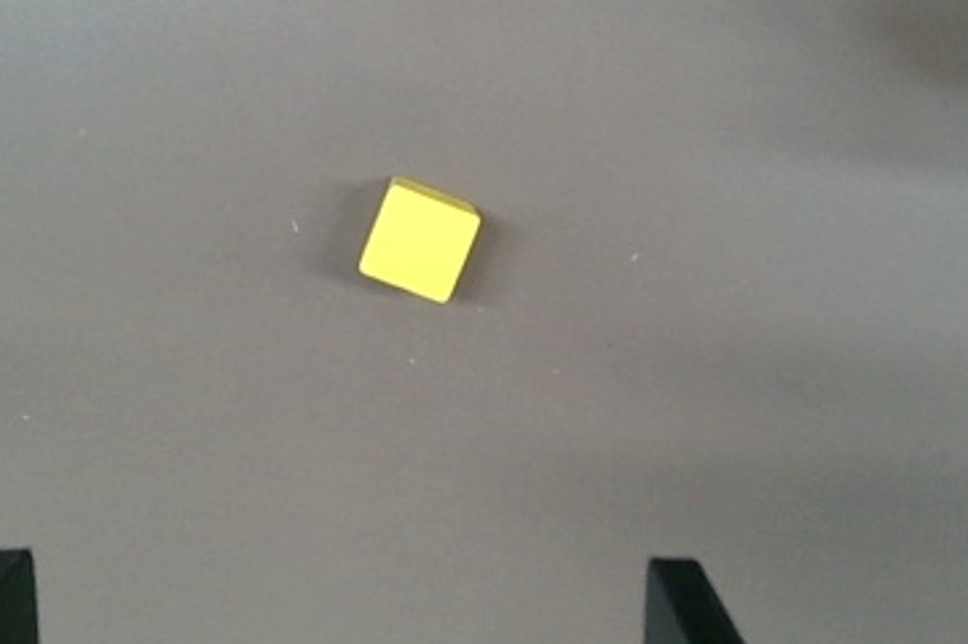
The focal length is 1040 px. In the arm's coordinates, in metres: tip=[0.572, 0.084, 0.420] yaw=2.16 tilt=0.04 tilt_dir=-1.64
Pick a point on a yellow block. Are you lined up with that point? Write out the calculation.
Yellow block: pixel (422, 234)
Where the gripper would land: (415, 253)
Gap right in the picture ~ 0.004 m
Gap up in the picture ~ 0.009 m
Picture right, in the arm's axes = (cos(yaw), sin(yaw)) = (cos(2.16), sin(2.16)) = (-0.556, 0.831)
Picture up, in the arm's axes = (-sin(yaw), cos(yaw)) = (-0.831, -0.556)
Move = gap right * picture right + gap up * picture up = 0.004 * (-0.556, 0.831) + 0.009 * (-0.831, -0.556) = (-0.010, -0.002) m
Goal = tip + move = (0.572, 0.084) + (-0.010, -0.002) = (0.562, 0.082) m
Length of the move = sqrt((-0.010)**2 + (-0.002)**2) = 0.010 m
Lined up (within 0.02 m)? 0.010 < 0.02, so yes
